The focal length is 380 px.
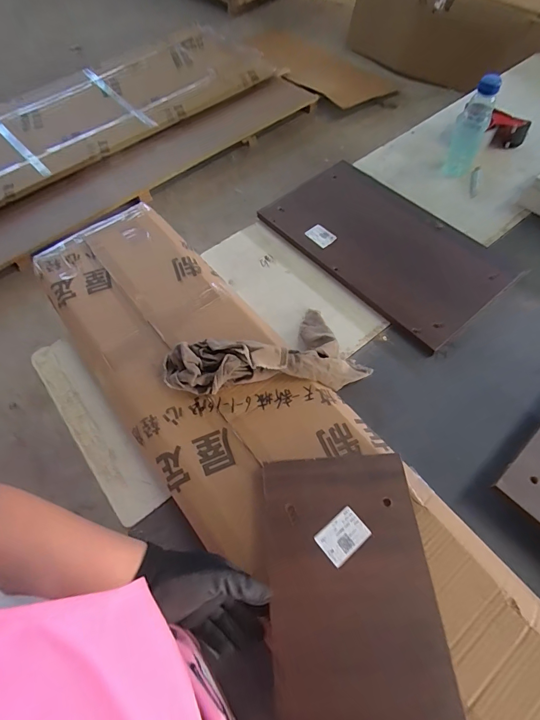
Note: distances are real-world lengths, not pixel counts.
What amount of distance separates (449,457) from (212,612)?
410 mm

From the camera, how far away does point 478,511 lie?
0.56 meters

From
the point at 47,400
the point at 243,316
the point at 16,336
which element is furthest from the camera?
the point at 16,336

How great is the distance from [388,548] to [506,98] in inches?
53.13

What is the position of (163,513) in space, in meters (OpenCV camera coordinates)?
(-0.157, 0.227, 0.556)

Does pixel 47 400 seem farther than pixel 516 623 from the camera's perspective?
Yes

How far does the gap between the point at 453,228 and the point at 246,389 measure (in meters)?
0.61

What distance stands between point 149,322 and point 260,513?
37.5cm

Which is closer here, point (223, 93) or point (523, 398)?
point (523, 398)

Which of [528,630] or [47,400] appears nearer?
[528,630]

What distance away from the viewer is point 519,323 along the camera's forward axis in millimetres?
681

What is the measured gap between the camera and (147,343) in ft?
2.09

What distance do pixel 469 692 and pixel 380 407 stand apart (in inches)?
14.47

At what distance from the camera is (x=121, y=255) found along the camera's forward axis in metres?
0.74

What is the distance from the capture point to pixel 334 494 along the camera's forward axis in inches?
19.10

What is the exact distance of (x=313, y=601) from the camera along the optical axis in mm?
428

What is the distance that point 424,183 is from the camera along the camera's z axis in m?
0.94

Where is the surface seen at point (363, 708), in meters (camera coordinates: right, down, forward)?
(0.095, 0.356, 0.383)

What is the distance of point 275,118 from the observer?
7.909 feet

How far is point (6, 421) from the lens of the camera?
4.633ft

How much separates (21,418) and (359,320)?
1.34 m

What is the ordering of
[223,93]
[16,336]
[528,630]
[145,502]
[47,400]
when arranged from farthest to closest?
1. [223,93]
2. [16,336]
3. [47,400]
4. [145,502]
5. [528,630]

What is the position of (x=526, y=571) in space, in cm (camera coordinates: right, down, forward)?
(35.1, 28.9, 51.4)
